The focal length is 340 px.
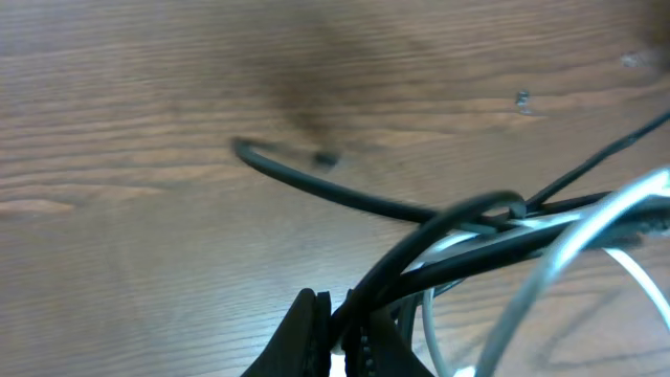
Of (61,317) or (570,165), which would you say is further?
(570,165)

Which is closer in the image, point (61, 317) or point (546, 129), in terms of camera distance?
point (61, 317)

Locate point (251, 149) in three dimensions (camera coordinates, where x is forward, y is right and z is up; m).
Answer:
(0.306, -0.077, 0.036)

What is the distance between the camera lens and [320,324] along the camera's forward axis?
0.08m

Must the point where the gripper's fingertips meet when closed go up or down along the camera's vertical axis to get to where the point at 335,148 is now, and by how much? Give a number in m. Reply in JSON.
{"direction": "up", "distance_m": 0.071}

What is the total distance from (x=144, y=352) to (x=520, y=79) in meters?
0.43

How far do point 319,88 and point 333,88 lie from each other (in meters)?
0.01

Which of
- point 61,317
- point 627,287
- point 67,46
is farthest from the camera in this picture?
point 627,287

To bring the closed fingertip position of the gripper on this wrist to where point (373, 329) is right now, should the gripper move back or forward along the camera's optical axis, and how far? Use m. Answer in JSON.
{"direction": "back", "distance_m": 0.026}

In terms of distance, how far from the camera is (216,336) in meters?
0.29

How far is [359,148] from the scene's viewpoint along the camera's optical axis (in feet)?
1.04

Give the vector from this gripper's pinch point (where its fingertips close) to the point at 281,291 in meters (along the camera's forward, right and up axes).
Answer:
(0.202, -0.048, -0.056)

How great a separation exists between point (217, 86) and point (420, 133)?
193mm

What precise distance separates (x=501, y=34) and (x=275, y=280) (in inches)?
12.92

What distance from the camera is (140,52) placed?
30.4 centimetres

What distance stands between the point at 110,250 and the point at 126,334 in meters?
0.07

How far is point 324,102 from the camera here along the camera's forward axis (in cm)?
31.7

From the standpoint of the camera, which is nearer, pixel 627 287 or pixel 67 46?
pixel 67 46

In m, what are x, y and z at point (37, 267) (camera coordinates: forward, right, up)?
(0.278, -0.248, -0.065)

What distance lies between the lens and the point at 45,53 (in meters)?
0.30

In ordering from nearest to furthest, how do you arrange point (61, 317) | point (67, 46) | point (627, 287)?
point (61, 317)
point (67, 46)
point (627, 287)

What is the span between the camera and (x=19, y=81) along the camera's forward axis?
0.956 ft

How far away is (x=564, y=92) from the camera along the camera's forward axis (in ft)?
1.13

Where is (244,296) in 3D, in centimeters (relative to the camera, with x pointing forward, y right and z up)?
(29.3, -8.0, -9.3)

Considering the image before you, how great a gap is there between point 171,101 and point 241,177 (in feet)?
0.31

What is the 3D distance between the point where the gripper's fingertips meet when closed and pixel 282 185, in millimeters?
219

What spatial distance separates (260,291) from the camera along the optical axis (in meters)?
0.29
